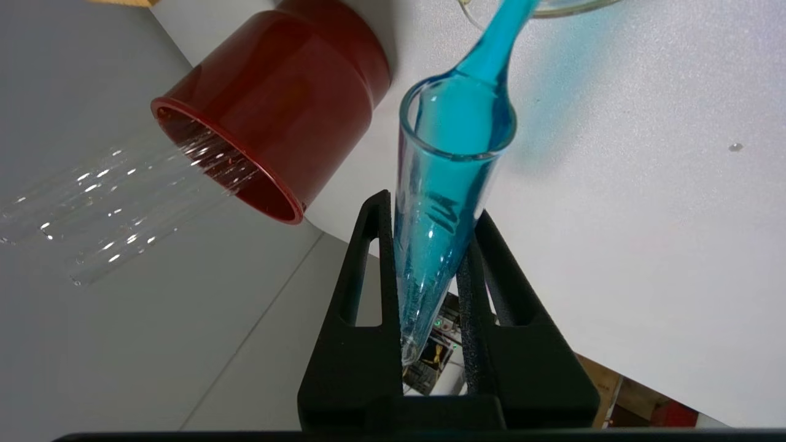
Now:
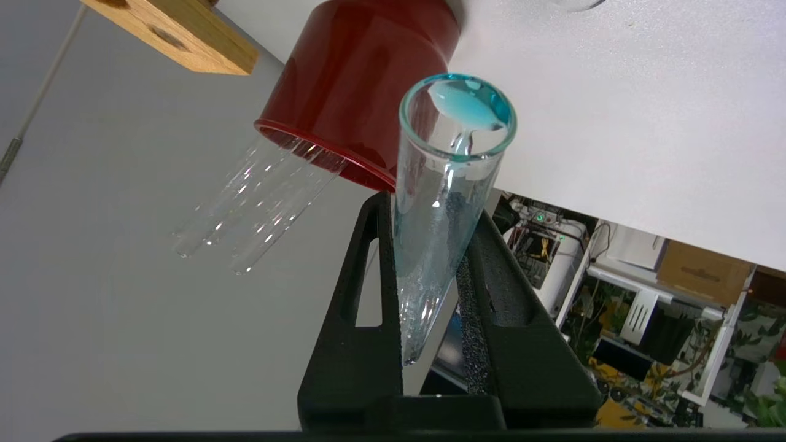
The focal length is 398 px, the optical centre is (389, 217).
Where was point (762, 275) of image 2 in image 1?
[619, 408]
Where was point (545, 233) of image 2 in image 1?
[440, 340]
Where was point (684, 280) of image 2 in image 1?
hidden
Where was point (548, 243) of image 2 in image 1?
[441, 350]
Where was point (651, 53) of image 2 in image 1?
[553, 132]
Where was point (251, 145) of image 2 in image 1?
[149, 167]
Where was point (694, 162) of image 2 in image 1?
[579, 253]
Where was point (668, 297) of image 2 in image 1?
hidden
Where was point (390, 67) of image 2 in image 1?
[318, 86]
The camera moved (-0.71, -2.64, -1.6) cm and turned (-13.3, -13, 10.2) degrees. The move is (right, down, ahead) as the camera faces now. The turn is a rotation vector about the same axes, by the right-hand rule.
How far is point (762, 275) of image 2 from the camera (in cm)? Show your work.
Same point in image 1: (619, 408)
Lens distortion: small
Without the rotation = (619, 408) rotated by (13.3, 13, -10.2) degrees = (763, 273)
Parallax in y = 273 - 275 = -2 px, too small to triangulate
Depth: about 241.3 cm
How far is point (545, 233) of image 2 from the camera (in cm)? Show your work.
Same point in image 1: (440, 340)
Lens distortion: small
Without the rotation = (440, 340) rotated by (13.3, 13, -10.2) degrees = (546, 229)
Parallax in y = 229 - 233 = -4 px, too small to triangulate
Depth: about 270.0 cm
